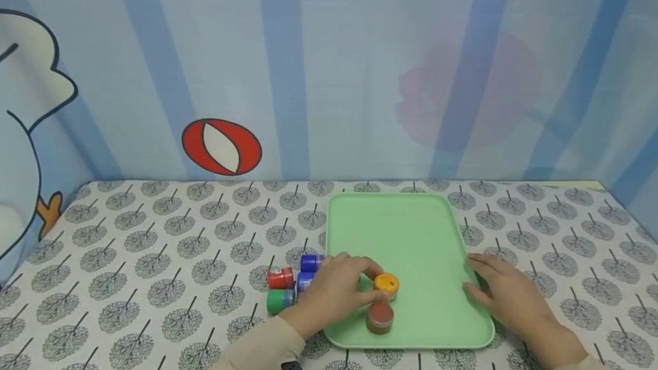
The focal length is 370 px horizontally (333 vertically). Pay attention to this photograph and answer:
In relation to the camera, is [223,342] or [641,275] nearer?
[223,342]

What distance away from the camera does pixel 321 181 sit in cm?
70.3

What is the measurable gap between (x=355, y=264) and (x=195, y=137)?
0.388m

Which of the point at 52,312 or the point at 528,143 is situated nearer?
the point at 52,312

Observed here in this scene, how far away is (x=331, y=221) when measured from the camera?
62.1 cm

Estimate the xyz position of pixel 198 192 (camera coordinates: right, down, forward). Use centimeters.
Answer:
(-24.0, 1.4, 68.3)

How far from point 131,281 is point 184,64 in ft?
1.183

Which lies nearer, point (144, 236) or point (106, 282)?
point (106, 282)

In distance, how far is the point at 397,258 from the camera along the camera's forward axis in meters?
0.560

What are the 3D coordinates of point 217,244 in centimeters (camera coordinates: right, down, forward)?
(-17.8, 10.5, 59.4)

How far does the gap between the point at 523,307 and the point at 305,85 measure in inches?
17.91

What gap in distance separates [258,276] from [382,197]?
10.36 inches

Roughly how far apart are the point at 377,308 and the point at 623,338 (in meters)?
0.321

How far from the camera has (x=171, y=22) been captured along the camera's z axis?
51.3 cm

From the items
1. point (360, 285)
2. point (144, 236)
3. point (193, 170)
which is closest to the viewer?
point (360, 285)

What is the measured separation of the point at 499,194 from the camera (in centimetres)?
68.7

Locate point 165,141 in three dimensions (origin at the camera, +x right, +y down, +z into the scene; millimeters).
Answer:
(-293, -86, 668)

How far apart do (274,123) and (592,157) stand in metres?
0.586

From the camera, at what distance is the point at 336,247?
579 millimetres

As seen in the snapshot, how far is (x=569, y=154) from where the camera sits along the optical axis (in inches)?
26.42

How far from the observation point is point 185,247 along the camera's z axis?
0.589m

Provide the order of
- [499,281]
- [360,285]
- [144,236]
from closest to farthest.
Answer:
[499,281], [360,285], [144,236]

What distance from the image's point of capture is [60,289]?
0.527 metres
